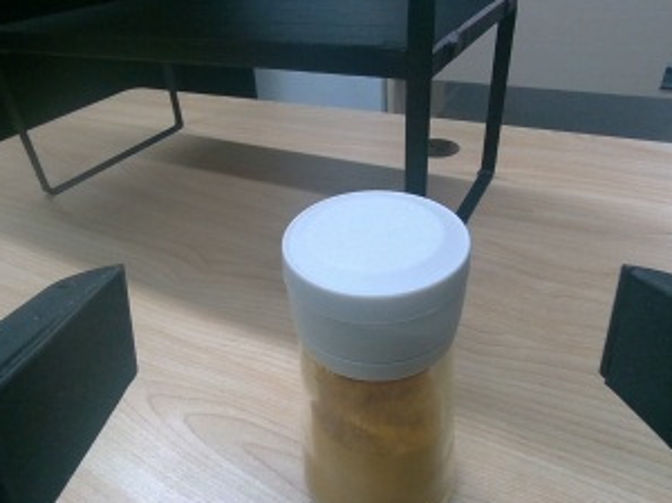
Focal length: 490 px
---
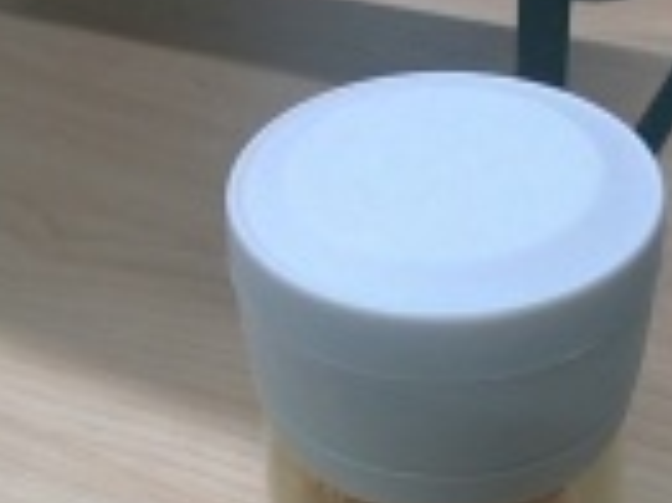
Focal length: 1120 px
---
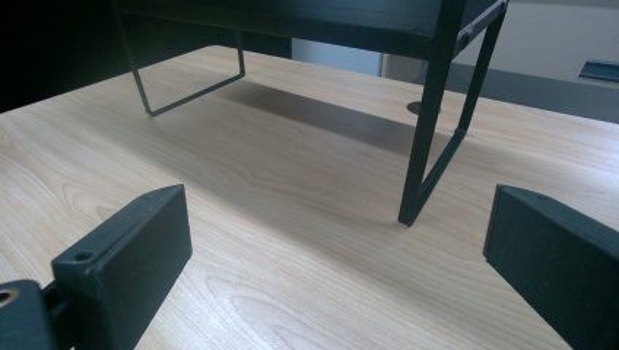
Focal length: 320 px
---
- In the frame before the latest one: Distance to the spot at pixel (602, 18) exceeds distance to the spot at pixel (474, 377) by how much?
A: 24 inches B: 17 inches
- B
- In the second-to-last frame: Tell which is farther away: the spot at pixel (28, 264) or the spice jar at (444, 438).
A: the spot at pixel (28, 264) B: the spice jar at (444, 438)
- A
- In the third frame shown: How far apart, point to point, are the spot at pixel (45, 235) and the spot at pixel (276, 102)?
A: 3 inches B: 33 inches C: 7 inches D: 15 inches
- D
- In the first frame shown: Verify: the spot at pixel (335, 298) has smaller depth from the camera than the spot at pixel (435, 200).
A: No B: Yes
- B
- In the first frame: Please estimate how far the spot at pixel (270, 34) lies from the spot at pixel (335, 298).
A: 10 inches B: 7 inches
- A
